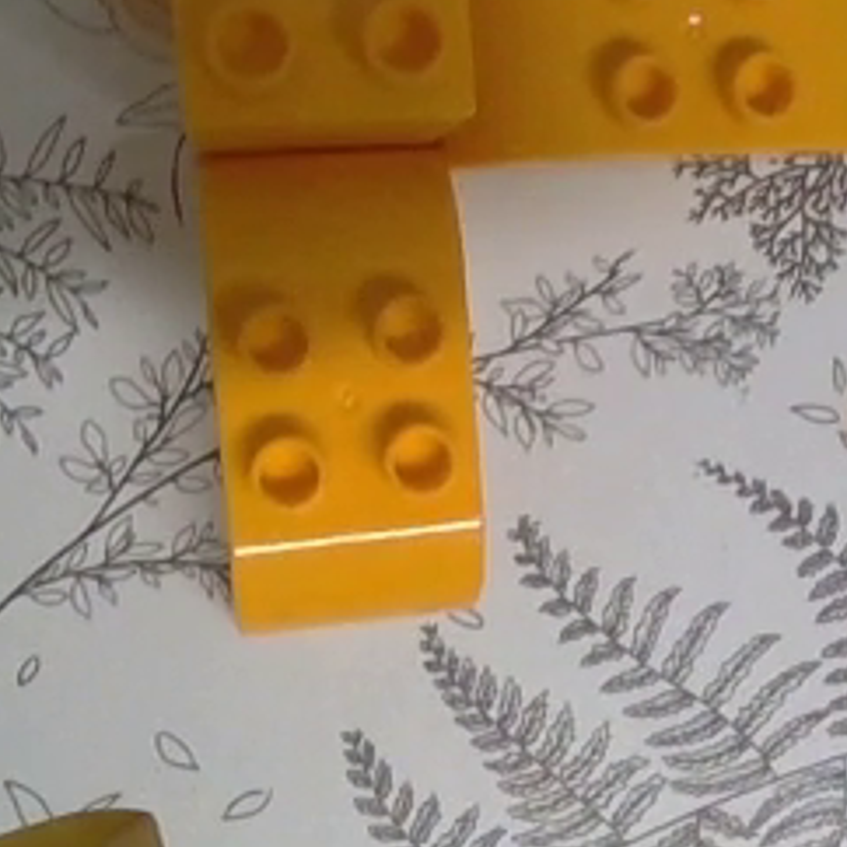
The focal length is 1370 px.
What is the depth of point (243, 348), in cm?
16.2
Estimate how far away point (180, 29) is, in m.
0.142
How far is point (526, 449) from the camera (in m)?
0.194
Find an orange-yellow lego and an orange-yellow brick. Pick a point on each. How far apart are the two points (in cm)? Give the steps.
Orange-yellow lego: pixel (334, 250), depth: about 16.8 cm
Orange-yellow brick: pixel (635, 29), depth: about 17.4 cm
Gap in the image plane: about 4.7 cm
Depth gap = 17.4 - 16.8 = 0.6 cm
Straight-line distance = sqrt(gap in the image plane^2 + depth gap^2) = sqrt(4.7^2 + 0.6^2) = 4.7 cm
